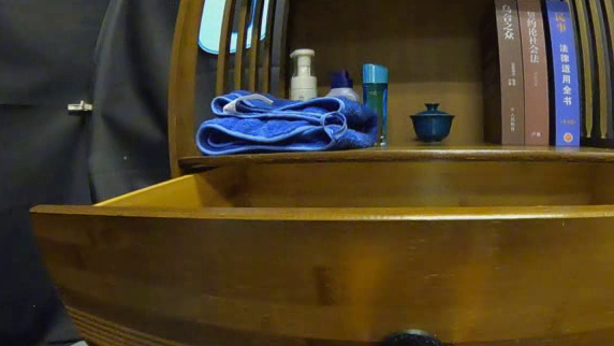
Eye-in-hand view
<question>Let me know the depth of the countertop shelf at (461, 154). In centimeters, please. Round it.</question>
<answer>29 centimeters</answer>
<question>Taking 69 centimeters as the threshold, is the spot at pixel (352, 114) beyond it from the camera? (Y/N)</question>
<answer>N</answer>
<question>Tell me the distance from the camera to the spot at pixel (176, 65). In centimeters, please. Round it.</question>
<answer>38 centimeters</answer>
<question>Any idea how far the countertop shelf at (461, 154) is from the spot at pixel (176, 65)? In centimeters, please. Round it.</question>
<answer>33 centimeters</answer>
<question>Determine whether the spot at pixel (408, 150) or the spot at pixel (327, 269) is closer to the camera.</question>
<answer>The spot at pixel (327, 269)</answer>
<question>How far off is the spot at pixel (444, 278) from the spot at pixel (229, 55)? In centimeters, please. Round it.</question>
<answer>46 centimeters</answer>
<question>I want to know how far the spot at pixel (229, 55) is from the camera. In centimeters, please. Round it.</question>
<answer>48 centimeters</answer>
<question>Work out which of the spot at pixel (257, 76) and the spot at pixel (444, 278) is closer to the camera.</question>
<answer>The spot at pixel (444, 278)</answer>
